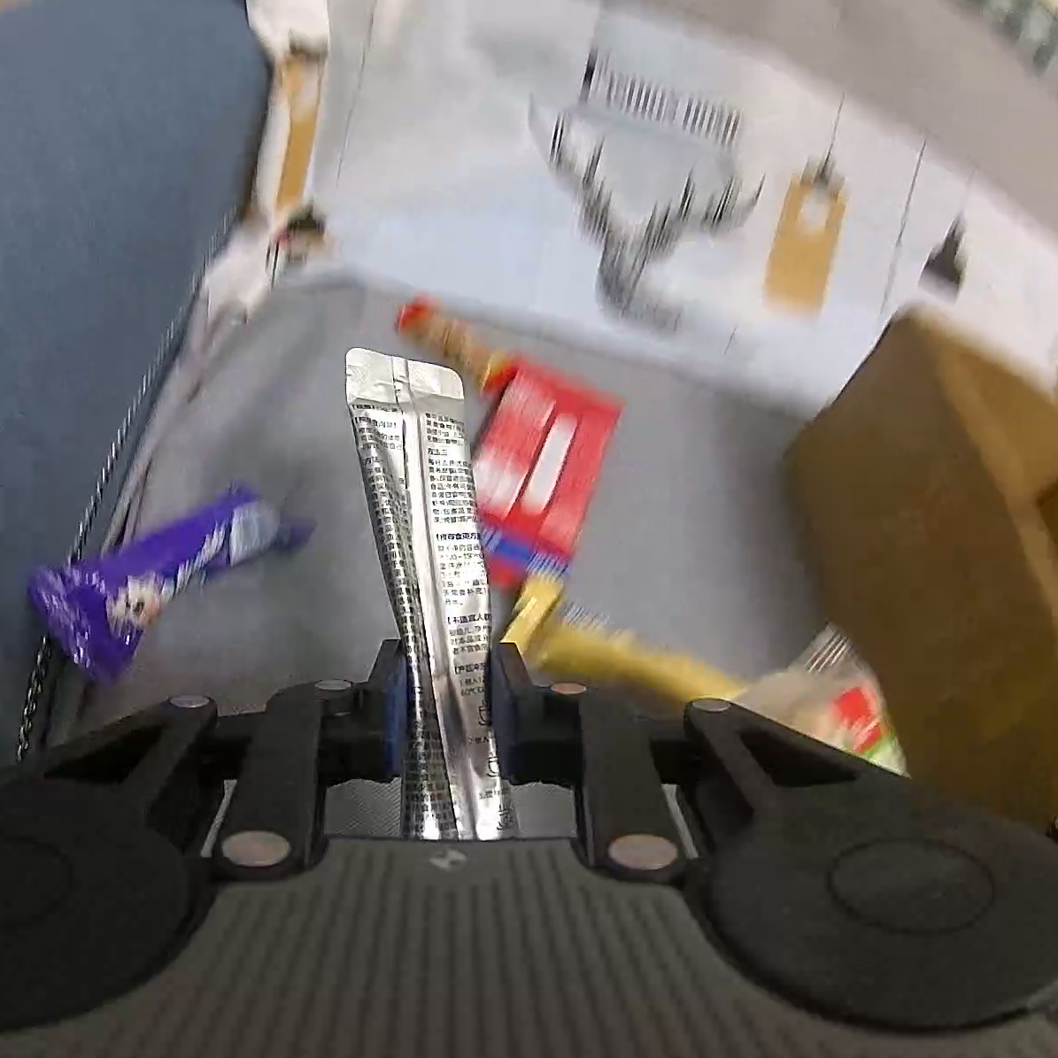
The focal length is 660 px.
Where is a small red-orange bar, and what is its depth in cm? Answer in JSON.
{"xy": [445, 332], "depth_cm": 34.6}
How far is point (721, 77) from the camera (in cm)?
39.7
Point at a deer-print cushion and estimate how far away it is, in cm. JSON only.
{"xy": [650, 175], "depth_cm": 44.4}
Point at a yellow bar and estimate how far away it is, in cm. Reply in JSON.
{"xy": [612, 661], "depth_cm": 23.6}
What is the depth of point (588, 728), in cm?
8.8
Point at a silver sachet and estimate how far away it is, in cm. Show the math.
Location: (414, 482)
Edge pixels: (388, 598), (488, 586)
Size in the image = √((488 − 388)² + (598 − 586)²) = 101 px
True size ≈ 2.5 cm
Depth = focal length × true size ÷ size in the image = 660 × 2.5 ÷ 101 = 16.3 cm
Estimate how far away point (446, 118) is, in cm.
41.9
